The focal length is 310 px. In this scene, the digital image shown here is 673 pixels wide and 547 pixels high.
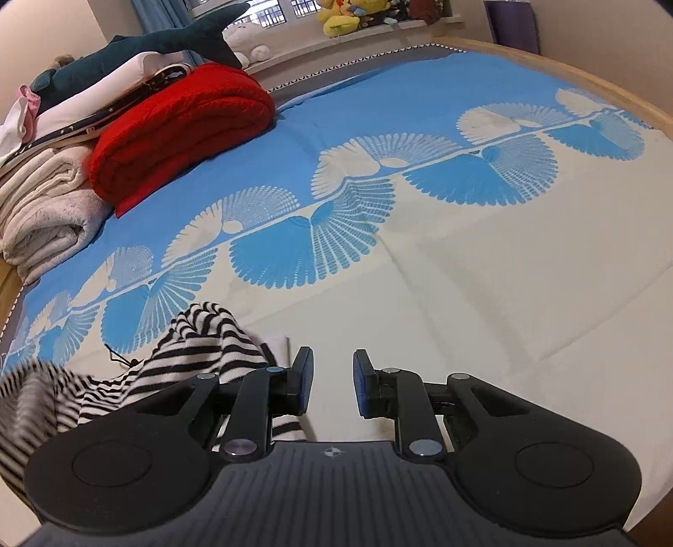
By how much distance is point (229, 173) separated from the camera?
2.193ft

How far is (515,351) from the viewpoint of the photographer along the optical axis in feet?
0.764

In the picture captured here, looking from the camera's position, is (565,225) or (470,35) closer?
(565,225)

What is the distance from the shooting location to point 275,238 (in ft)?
1.457

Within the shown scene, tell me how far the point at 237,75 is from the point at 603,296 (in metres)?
0.949

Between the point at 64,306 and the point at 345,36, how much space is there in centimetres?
134.8

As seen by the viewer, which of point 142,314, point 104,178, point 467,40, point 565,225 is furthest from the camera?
point 467,40

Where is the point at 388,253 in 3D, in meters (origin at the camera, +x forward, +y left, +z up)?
(0.354, -0.062, 0.033)

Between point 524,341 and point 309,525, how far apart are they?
262 millimetres

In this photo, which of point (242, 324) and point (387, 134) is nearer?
point (242, 324)

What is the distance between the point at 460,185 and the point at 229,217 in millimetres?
387

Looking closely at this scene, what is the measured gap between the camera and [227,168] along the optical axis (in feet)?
2.291

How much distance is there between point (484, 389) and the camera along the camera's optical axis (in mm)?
80

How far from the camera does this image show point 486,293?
0.279m

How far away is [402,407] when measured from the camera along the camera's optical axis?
0.243 ft

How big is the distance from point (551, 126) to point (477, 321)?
467 millimetres

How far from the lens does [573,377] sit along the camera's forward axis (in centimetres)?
19.7

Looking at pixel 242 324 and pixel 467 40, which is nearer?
pixel 242 324

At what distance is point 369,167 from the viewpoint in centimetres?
48.9

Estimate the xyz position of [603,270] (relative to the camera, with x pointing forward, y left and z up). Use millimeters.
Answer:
(242, -286, 12)

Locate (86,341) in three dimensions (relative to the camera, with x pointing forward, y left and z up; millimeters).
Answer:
(441, 456, -109)

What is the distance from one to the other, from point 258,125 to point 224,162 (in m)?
0.144

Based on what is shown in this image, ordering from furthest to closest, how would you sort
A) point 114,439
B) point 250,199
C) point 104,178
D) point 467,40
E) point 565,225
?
point 467,40 > point 104,178 > point 250,199 > point 565,225 > point 114,439
